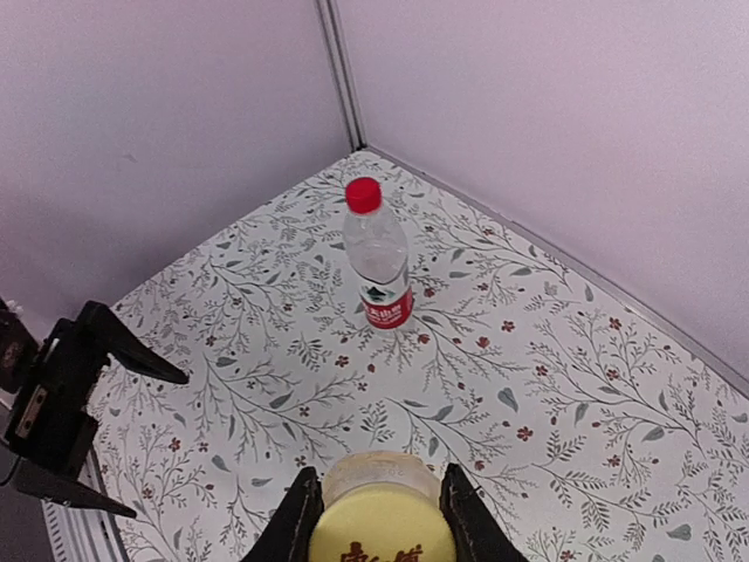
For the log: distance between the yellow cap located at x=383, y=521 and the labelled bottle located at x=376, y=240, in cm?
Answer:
31.6 centimeters
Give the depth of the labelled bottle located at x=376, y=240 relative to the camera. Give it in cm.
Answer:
37.6 centimeters
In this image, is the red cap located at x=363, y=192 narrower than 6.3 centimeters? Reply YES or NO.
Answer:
YES
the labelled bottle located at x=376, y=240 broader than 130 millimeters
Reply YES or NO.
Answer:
NO
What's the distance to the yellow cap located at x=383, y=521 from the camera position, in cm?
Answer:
7.2 centimeters
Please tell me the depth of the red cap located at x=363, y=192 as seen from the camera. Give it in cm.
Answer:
34.2 centimeters
